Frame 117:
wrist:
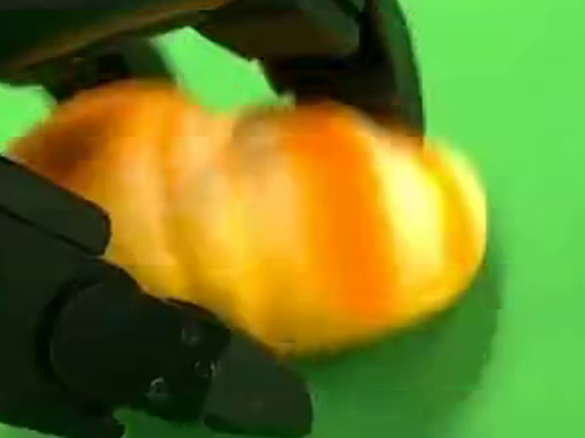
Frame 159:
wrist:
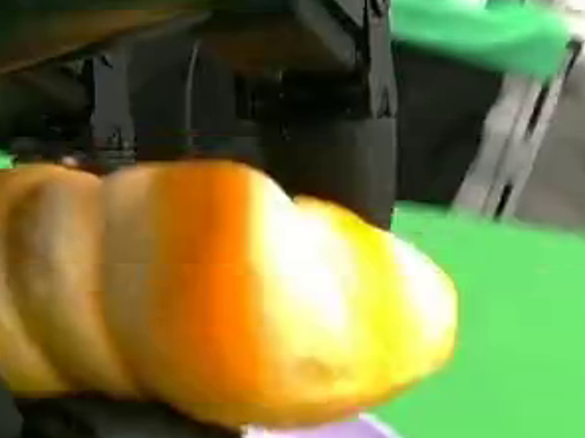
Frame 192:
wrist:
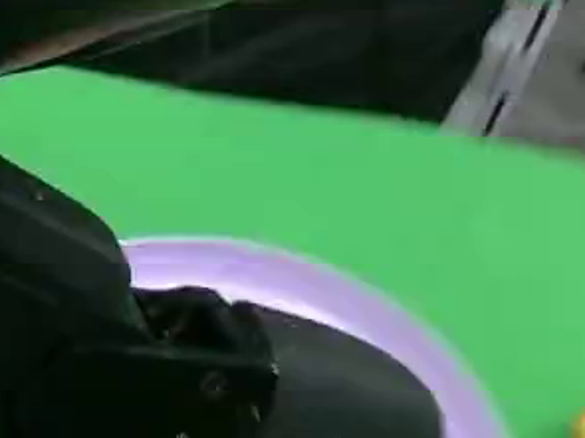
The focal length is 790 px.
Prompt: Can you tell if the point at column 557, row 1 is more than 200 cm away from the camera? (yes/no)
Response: No

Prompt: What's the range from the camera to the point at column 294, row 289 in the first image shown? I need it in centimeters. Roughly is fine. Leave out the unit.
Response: 14

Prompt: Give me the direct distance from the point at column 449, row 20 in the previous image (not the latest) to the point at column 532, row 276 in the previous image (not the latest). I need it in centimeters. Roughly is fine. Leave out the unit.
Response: 51

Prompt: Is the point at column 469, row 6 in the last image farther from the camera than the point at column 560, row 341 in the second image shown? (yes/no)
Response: Yes

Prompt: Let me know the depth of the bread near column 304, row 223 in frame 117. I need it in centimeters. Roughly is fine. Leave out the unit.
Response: 14

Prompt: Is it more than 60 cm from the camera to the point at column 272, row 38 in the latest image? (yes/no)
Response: Yes

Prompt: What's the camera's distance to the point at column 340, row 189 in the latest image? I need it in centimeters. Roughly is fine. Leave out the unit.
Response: 47

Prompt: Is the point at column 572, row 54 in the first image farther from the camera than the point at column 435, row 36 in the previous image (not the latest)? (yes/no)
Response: No

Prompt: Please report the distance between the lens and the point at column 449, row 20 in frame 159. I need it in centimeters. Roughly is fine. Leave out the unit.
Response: 90

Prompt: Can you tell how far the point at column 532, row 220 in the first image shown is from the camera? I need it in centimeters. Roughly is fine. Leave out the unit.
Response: 20

